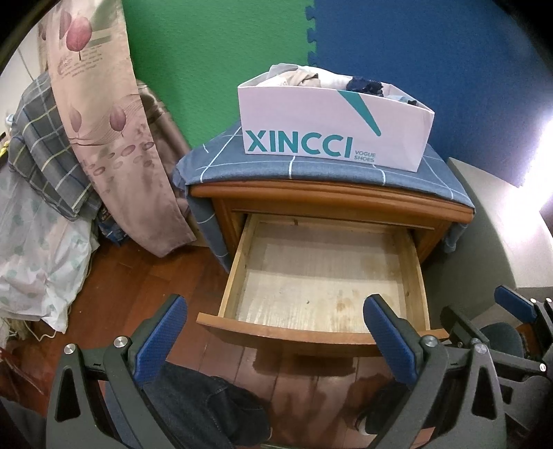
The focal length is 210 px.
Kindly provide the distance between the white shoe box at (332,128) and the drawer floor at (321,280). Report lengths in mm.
296 mm.
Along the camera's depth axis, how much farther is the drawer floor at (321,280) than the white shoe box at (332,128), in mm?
158 mm.
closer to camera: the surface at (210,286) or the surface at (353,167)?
The surface at (353,167).
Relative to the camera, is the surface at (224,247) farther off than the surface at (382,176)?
Yes.
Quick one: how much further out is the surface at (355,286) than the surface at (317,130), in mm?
135 mm.
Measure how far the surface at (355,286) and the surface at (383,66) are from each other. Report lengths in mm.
592 mm.
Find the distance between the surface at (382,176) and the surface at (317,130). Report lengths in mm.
116 mm.
